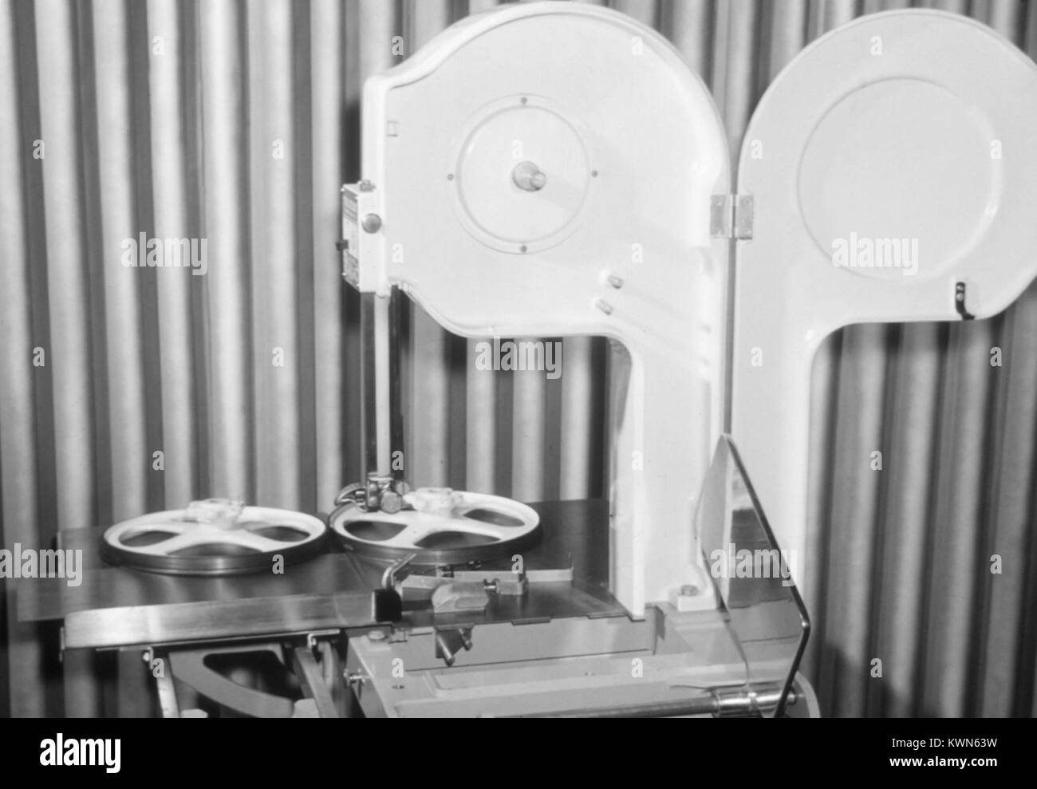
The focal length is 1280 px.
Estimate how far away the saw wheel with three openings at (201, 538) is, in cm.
174.1
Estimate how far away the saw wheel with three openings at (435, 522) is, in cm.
180.6
